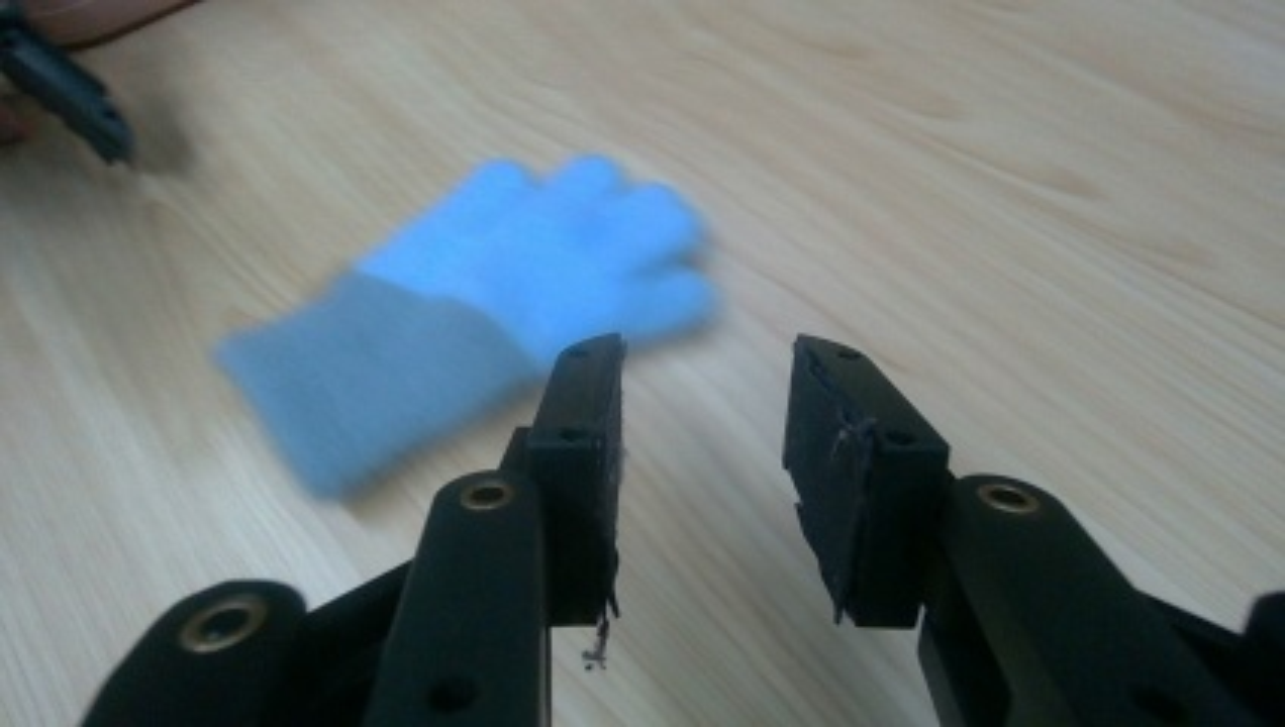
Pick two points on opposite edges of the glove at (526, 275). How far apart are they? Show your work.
Physical size: about 12.9 cm
Edges: (254, 408), (682, 200)
Apparent size = sqrt((682 - 254)^2 + (408 - 200)^2) = 476 px
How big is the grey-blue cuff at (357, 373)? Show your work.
Physical size: about 5.7 cm
Edges: (267, 429), (465, 307)
Apparent size = sqrt((465 - 267)^2 + (429 - 307)^2) = 233 px
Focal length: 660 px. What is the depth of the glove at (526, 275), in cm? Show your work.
Distance = focal length * physical size / apparent size = 660 * 12.9 / 476 = 17.9 cm
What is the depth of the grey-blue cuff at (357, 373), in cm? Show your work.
Distance = focal length * physical size / apparent size = 660 * 5.7 / 233 = 16.1 cm
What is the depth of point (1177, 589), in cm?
15.1
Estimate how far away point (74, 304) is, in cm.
20.0
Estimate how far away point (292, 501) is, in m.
0.17
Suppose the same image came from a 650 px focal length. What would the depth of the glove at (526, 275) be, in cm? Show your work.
Distance = focal length * physical size / apparent size = 650 * 12.9 / 476 = 17.6 cm
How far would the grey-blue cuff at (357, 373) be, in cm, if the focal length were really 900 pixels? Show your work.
Distance = focal length * physical size / apparent size = 900 * 5.7 / 233 = 22.0 cm
